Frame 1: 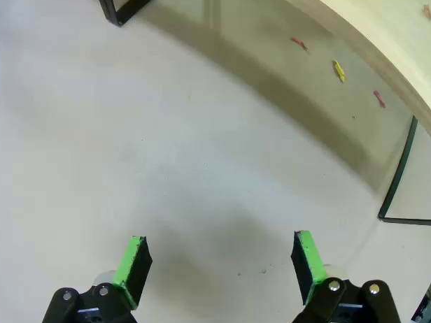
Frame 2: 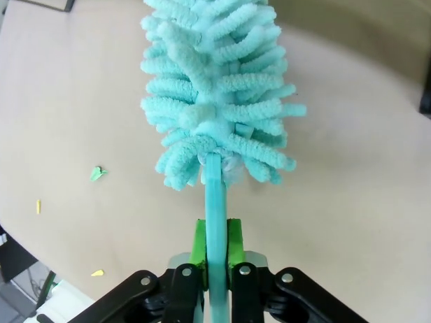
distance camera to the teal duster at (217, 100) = 10.0 cm.
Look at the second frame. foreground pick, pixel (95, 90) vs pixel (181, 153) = Pixel (181, 153).
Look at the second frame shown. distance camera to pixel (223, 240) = 11.2 cm.
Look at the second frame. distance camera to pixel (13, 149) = 31.3 cm.
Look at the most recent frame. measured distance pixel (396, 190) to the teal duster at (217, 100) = 19.9 cm.
